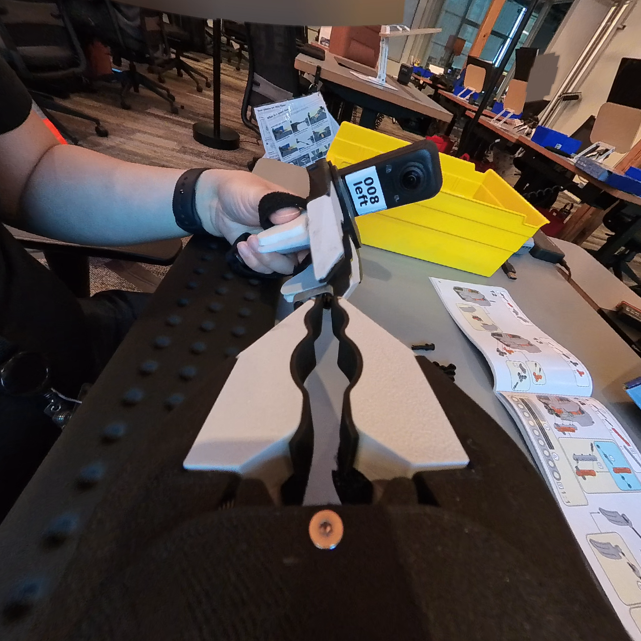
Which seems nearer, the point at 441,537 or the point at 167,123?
the point at 441,537

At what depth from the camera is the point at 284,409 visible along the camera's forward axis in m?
0.077

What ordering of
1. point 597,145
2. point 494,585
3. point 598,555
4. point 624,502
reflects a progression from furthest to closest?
point 597,145 → point 624,502 → point 598,555 → point 494,585

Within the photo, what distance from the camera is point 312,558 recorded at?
0.046 metres

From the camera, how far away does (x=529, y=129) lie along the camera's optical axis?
2.919 m

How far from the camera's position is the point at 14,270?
0.219m

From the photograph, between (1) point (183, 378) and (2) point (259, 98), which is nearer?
(1) point (183, 378)

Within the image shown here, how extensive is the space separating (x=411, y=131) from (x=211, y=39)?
4.071m

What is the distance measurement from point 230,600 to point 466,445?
54mm

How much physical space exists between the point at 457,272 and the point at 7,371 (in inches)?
18.74

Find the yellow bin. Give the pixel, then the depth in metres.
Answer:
[453, 220], 0.377 metres

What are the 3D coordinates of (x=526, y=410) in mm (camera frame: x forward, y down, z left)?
(253, 82, -186)

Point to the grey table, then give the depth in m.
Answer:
(404, 302), 0.345 m

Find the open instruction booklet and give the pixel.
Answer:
(547, 403)

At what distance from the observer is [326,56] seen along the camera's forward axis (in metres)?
1.789

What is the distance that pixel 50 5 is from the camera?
1635 millimetres

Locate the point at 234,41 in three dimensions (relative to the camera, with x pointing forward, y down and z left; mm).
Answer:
(4327, -3995, 1213)

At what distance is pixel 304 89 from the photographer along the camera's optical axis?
5.681ft

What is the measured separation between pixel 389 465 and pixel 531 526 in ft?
0.090
